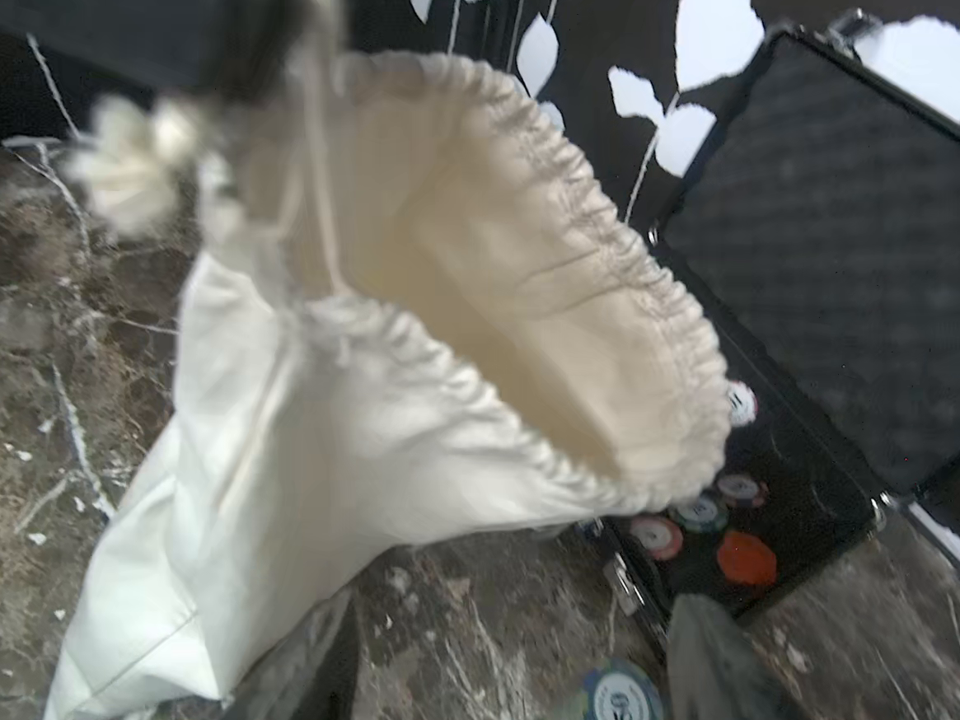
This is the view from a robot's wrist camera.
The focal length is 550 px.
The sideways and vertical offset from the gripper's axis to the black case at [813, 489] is 23.4 centimeters to the right and 22.2 centimeters down.
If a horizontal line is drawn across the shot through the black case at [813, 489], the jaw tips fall below it.
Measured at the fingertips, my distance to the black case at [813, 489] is 41.5 centimeters.
